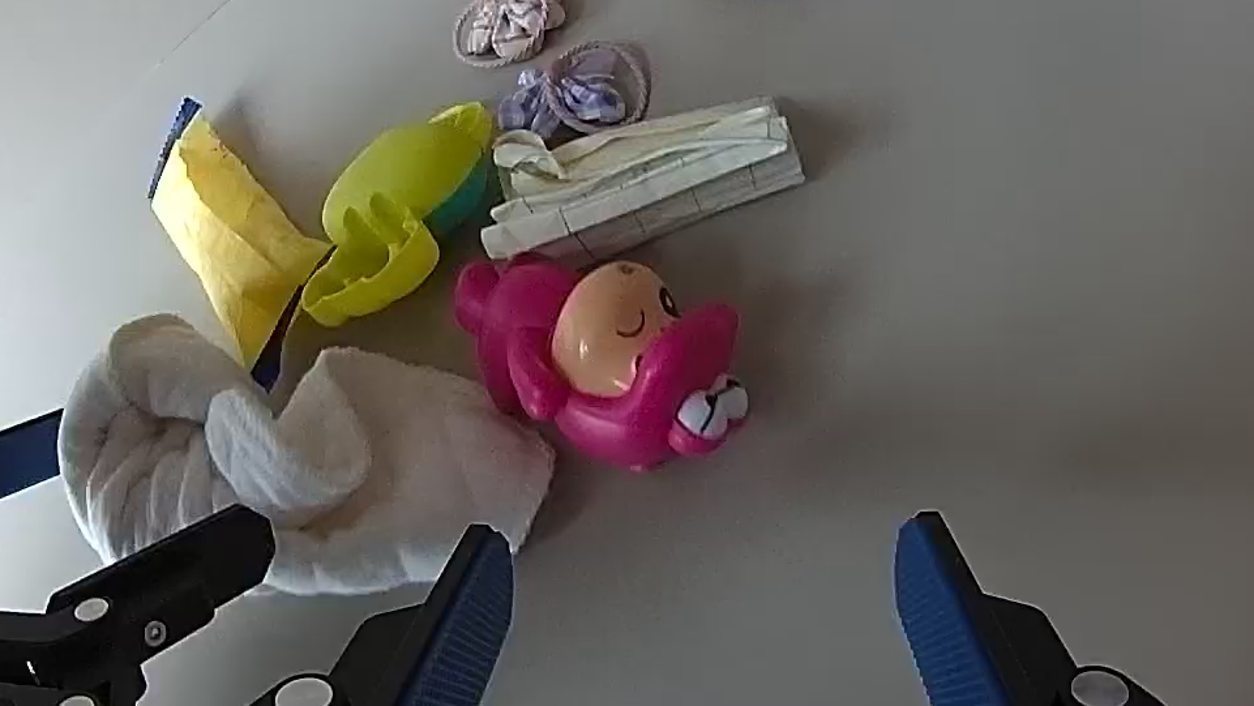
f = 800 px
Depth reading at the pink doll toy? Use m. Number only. 0.151
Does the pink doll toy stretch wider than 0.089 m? no
